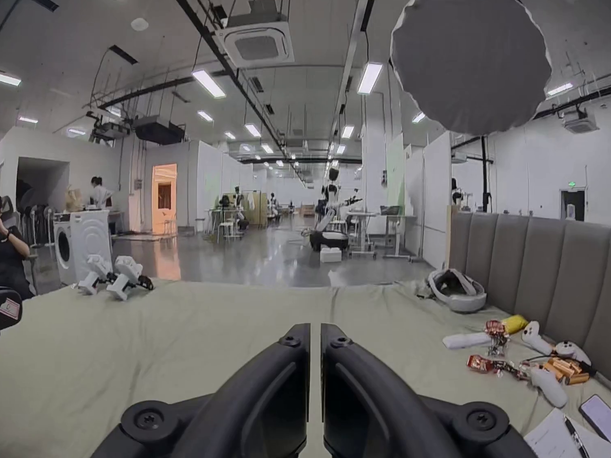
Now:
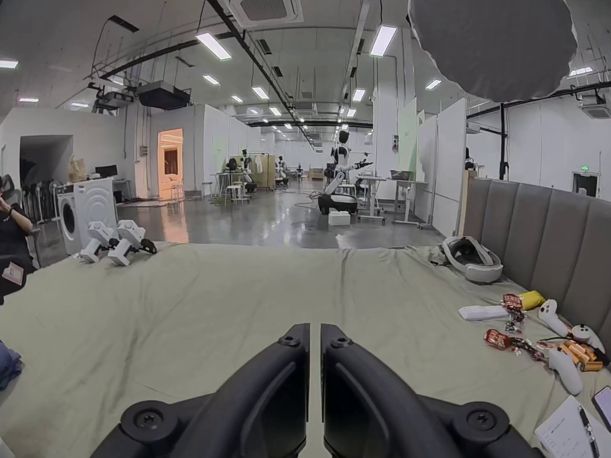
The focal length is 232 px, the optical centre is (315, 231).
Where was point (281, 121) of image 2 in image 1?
[272, 158]
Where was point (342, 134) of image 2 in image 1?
[332, 171]
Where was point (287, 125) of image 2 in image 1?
[279, 162]
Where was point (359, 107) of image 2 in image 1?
[348, 143]
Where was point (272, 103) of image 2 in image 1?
[264, 140]
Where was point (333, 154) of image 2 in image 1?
[324, 191]
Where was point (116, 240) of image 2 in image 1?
[114, 274]
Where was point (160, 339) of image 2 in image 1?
[162, 370]
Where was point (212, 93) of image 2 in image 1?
[206, 129]
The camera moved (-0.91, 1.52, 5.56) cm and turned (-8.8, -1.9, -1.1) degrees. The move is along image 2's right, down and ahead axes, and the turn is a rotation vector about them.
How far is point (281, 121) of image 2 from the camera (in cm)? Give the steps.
In image 1: (272, 158)
Lens distortion: too large to triangulate
Depth by eye ≈ 685.7 cm
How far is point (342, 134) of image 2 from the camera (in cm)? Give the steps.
In image 1: (332, 171)
Lens distortion: too large to triangulate
Depth by eye ≈ 407.4 cm
